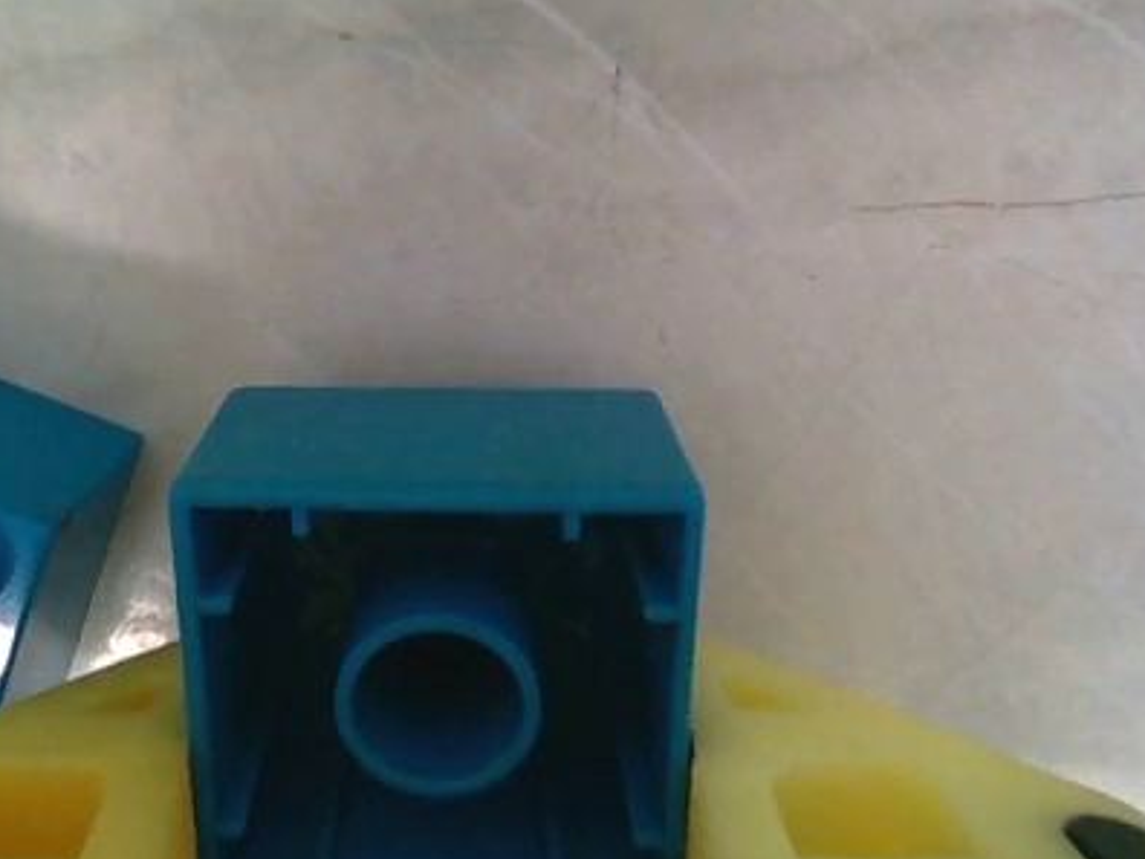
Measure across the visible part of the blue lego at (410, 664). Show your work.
Physical size ≈ 3.2 cm
Endpoints: (187, 662), (691, 667)
Size in the image = √((691 - 187)² + (667 - 662)²) = 504 px
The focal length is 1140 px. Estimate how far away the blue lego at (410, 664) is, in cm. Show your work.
Depth = focal length × physical size / size in the image = 1140 × 3.2 / 504 = 7.2 cm
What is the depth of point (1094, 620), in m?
0.091
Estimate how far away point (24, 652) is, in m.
0.086
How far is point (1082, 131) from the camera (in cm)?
8.3
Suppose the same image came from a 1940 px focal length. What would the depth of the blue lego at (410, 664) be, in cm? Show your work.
Depth = focal length × physical size / size in the image = 1940 × 3.2 / 504 = 12.3 cm
